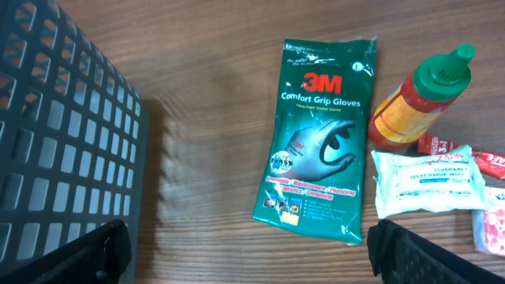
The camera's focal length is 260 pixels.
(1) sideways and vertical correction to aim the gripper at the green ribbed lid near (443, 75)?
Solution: right 15.8cm and up 3.0cm
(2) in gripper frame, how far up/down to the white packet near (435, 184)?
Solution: down 10.2cm
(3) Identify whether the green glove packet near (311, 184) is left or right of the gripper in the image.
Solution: right
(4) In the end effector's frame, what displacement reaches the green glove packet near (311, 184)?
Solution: right 7.6cm, down 12.6cm and forward 20.7cm
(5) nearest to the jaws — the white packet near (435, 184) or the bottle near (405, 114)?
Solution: the bottle
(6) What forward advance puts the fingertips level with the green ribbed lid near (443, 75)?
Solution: 14.3cm
